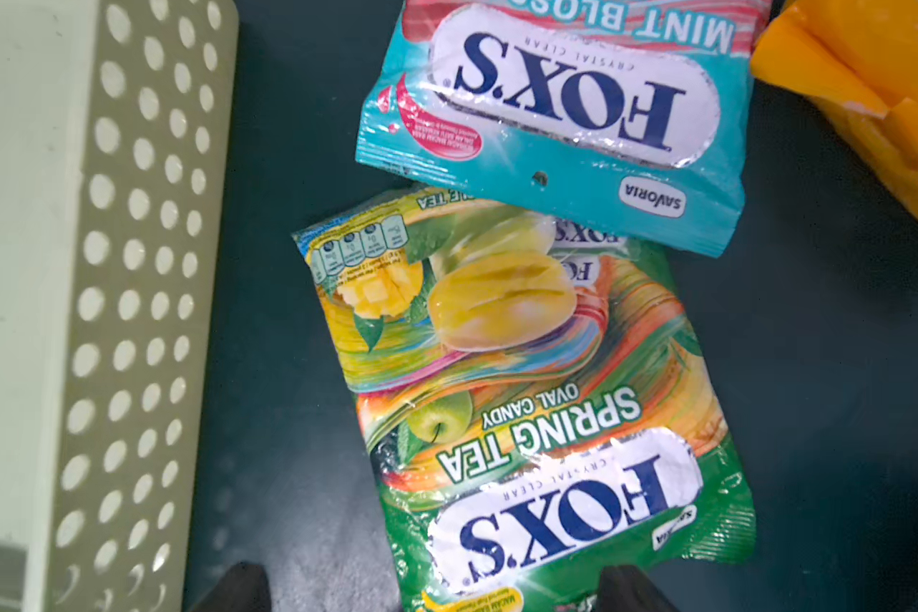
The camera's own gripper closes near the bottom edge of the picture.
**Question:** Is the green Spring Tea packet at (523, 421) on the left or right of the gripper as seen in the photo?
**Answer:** right

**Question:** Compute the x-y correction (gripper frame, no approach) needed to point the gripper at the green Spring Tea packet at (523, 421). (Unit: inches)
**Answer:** right by 1.4 in, then down by 1.0 in

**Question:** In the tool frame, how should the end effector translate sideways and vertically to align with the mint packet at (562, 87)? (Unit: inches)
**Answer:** right by 1.9 in, then up by 3.1 in

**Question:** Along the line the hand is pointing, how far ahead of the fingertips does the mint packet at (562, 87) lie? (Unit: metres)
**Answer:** about 0.128 m

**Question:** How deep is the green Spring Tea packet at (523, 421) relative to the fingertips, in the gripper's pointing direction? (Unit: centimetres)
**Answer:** about 8.5 cm

